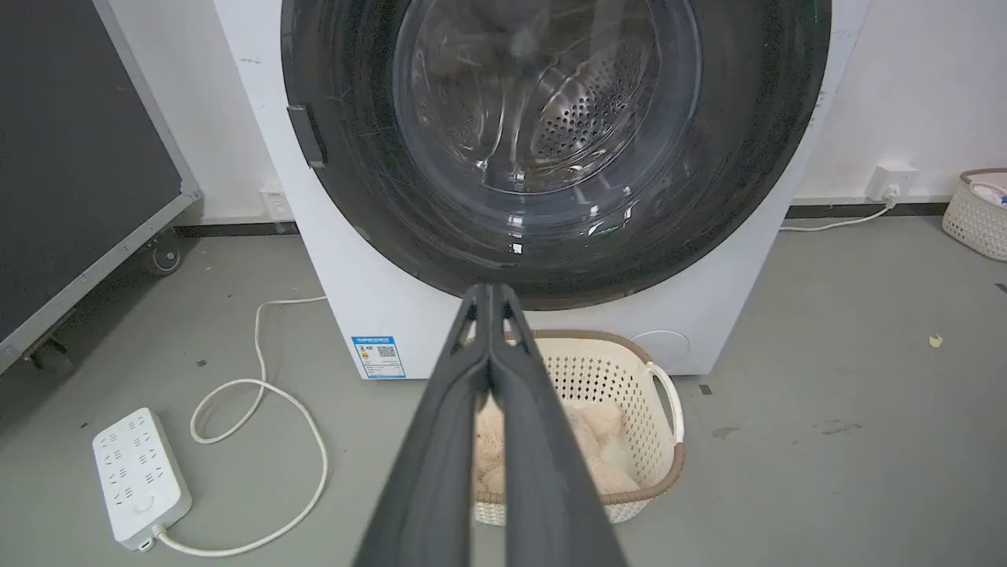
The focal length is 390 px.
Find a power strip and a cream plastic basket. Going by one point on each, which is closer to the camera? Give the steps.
Power strip: pixel (148, 498), depth ~ 53.8 cm
Cream plastic basket: pixel (603, 368), depth ~ 59.6 cm
Comparison: 53.8 < 59.6
Closer: power strip
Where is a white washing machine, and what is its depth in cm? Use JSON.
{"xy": [551, 146], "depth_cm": 45.6}
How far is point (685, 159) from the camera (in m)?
0.408
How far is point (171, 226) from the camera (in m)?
1.044
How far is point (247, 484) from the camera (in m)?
0.576
